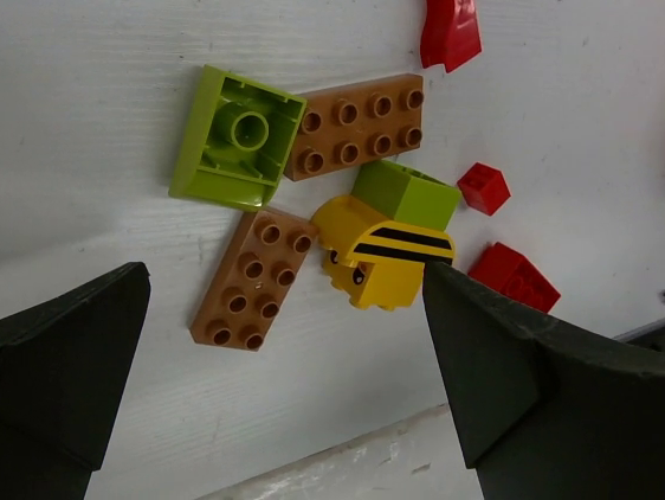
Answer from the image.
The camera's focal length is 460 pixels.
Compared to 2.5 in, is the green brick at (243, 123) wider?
No
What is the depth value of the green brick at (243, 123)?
The camera is 6.1 in from the green brick at (243, 123).
